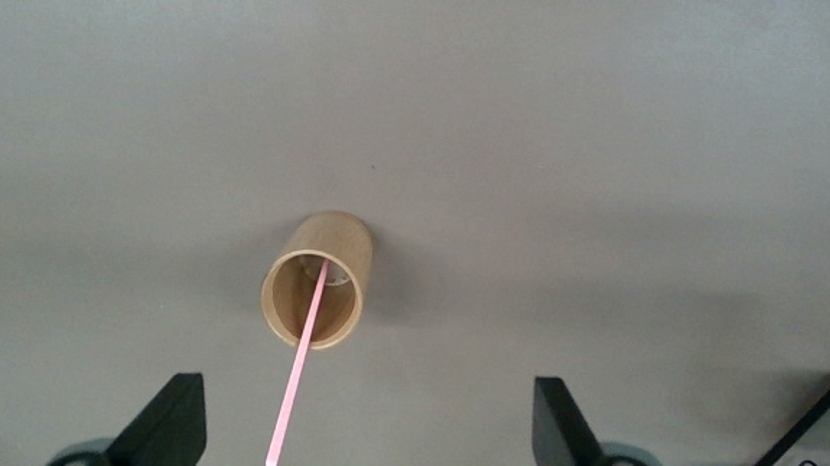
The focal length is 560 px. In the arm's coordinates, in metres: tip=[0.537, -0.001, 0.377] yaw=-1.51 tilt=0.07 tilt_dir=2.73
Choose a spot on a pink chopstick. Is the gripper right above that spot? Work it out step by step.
Pink chopstick: pixel (272, 459)
Going straight down, the gripper lands at: (409, 178)
Offset right in the image ≈ -0.086 m
Offset up in the image ≈ -0.152 m
Image right, in the arm's axes = (cos(yaw), sin(yaw)) = (cos(-1.51), sin(-1.51)) = (0.061, -0.998)
Image up, in the arm's axes = (-sin(yaw), cos(yaw)) = (0.998, 0.061)
Move = offset right × image right + offset up × image up = -0.086 × (0.061, -0.998) + (-0.152) × (0.998, 0.061) = (-0.157, 0.077) m
Goal = tip + move = (0.537, -0.001) + (-0.157, 0.077) = (0.380, 0.076) m
Distance to move = √((-0.157)² + 0.077²) = 0.175 m
Lined up (within 0.02 m)? 0.175 ≥ 0.02, so no
